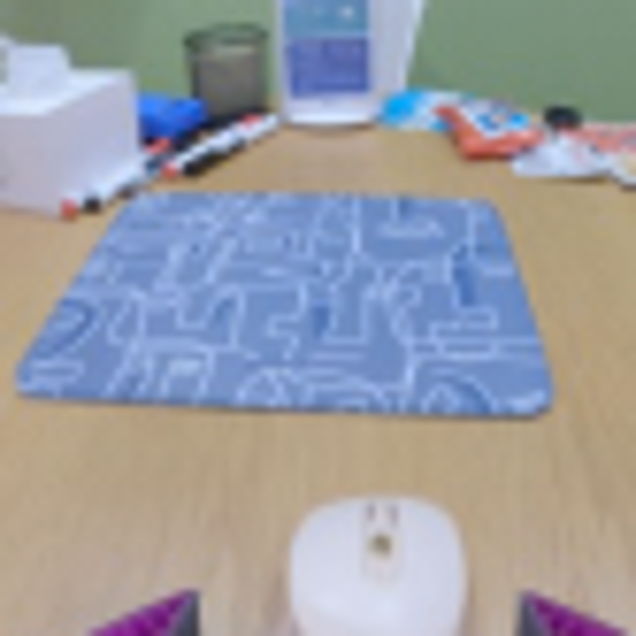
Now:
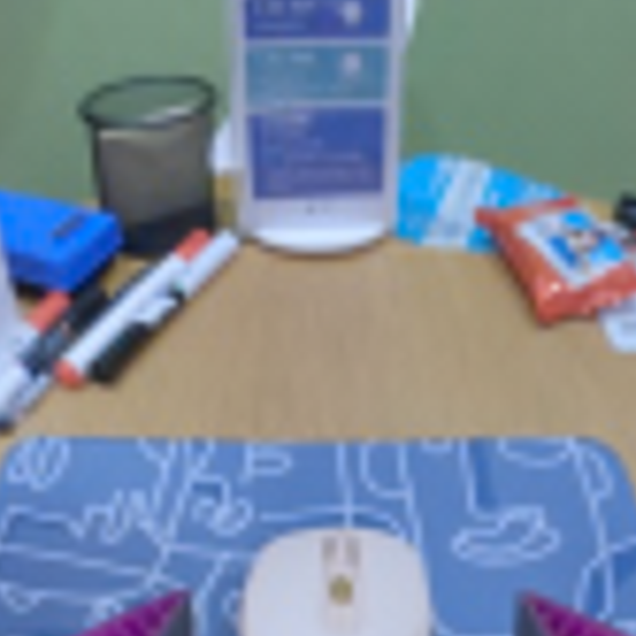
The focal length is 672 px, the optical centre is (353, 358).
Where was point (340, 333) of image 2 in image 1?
[336, 161]
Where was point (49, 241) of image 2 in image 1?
[161, 109]
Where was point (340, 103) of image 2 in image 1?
[341, 34]
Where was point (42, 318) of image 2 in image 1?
[153, 150]
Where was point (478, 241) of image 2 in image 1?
[437, 125]
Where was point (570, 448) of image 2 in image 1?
[465, 204]
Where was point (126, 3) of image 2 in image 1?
[206, 6]
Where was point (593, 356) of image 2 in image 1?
[498, 175]
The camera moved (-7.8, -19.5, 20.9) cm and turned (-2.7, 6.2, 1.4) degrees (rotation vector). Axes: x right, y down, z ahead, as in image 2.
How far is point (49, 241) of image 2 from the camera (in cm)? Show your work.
Match in image 1: (161, 109)
Lens distortion: too large to triangulate
Depth by eye ≈ 36.8 cm
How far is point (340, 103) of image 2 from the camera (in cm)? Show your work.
Match in image 1: (341, 34)
Lens distortion: too large to triangulate
Depth by eye ≈ 39.3 cm
